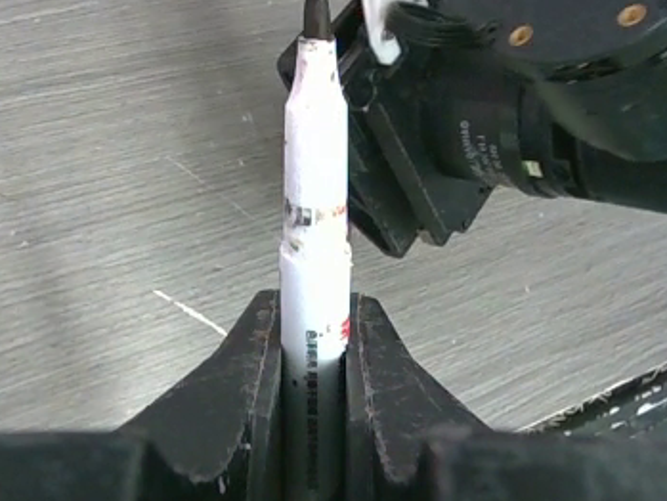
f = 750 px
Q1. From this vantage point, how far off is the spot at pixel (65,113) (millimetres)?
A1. 329 mm

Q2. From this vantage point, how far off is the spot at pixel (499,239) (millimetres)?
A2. 412 mm

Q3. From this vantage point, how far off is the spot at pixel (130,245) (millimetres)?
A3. 334 mm

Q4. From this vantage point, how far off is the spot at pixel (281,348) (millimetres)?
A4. 112 mm

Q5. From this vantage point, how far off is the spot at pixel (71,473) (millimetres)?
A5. 35 mm

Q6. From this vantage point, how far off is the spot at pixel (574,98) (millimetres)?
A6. 152 mm

